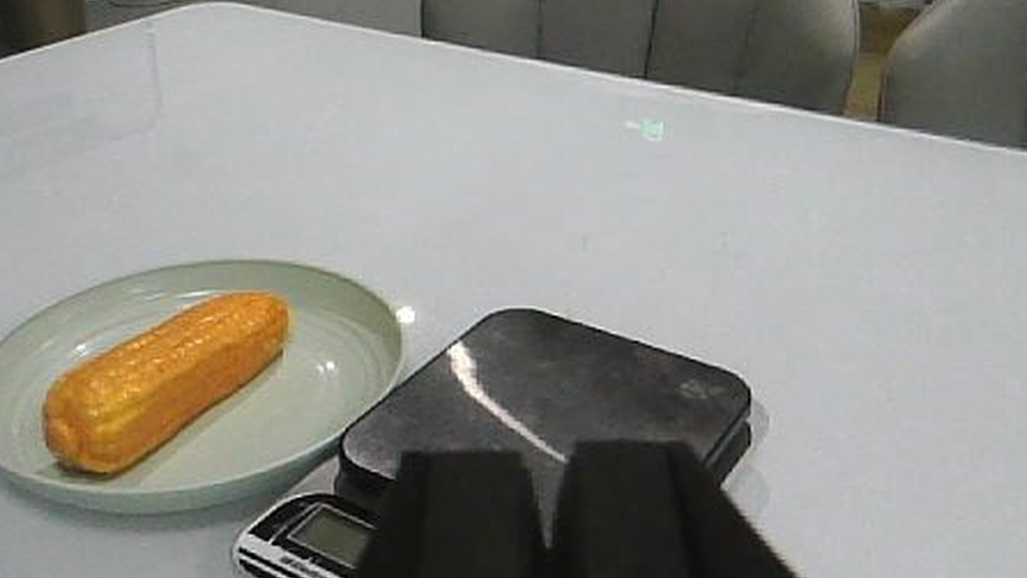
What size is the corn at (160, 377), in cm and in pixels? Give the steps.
True size: about 12.9 cm
Edge pixels: (51, 450), (279, 298)
Size in the image = sqrt((279 - 51)^2 + (450 - 298)^2) = 274 px
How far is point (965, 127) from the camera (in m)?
1.061
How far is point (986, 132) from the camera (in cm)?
106.6
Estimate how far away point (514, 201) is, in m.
0.756
